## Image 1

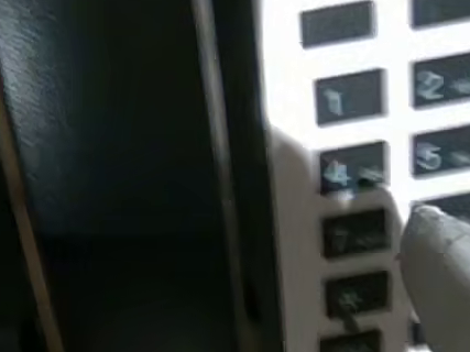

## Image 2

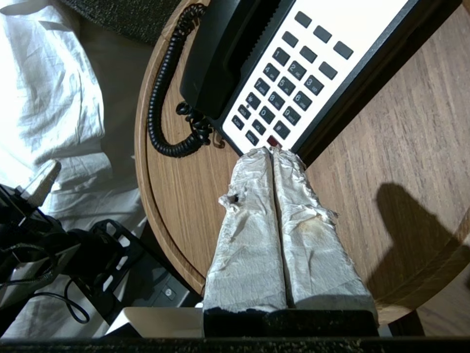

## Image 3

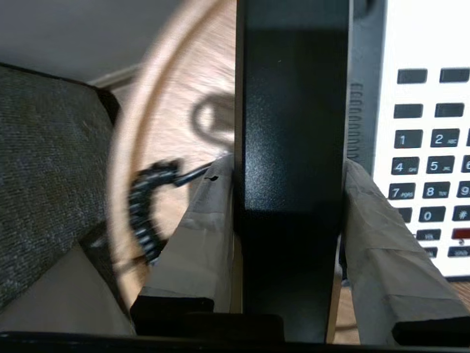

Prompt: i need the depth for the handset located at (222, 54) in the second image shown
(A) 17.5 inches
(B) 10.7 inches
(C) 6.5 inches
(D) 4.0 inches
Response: B

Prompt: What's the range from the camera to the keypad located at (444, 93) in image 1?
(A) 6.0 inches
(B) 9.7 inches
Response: A

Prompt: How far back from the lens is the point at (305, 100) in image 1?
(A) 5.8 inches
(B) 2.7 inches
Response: A

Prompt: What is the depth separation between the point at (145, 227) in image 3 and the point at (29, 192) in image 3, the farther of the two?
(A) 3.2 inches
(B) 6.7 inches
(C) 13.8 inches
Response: B

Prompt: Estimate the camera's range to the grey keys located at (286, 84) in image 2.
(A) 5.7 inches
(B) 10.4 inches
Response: B

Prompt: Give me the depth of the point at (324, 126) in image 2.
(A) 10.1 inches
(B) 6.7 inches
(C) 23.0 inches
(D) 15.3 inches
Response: A

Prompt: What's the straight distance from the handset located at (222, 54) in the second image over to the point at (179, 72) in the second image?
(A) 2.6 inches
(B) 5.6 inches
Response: B

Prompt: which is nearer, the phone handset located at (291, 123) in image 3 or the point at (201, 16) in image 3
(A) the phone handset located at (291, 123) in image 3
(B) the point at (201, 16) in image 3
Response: A

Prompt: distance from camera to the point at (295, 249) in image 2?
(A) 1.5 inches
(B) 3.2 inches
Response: B

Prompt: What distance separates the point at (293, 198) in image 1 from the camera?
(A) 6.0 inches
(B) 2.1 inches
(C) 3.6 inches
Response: A

